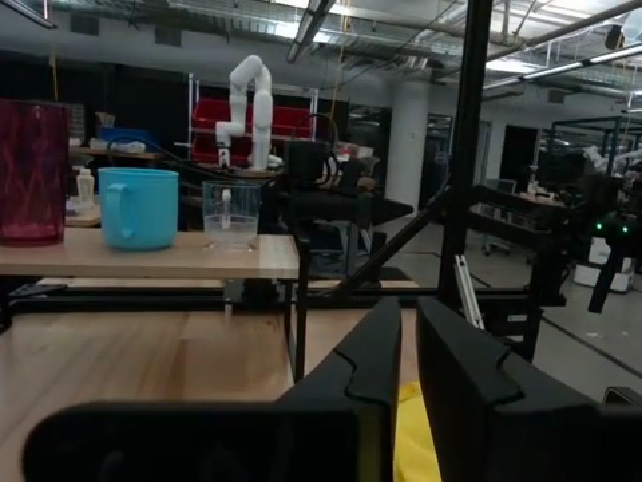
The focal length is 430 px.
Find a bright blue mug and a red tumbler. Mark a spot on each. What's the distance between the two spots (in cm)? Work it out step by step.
Bright blue mug: at (137, 189), depth ≈ 48.2 cm
Red tumbler: at (20, 127), depth ≈ 45.9 cm
Difference in the image plane ≈ 13.0 cm
Depth difference = 48.2 − 45.9 = 2.3 cm
Distance = √(difference in the image plane² + depth difference²) = √(13.0² + 2.3²) = 13.2 cm
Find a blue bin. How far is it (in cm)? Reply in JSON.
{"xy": [110, 133], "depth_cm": 373.0}
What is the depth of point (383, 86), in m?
4.790
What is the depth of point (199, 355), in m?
0.586
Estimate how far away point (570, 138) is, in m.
4.681
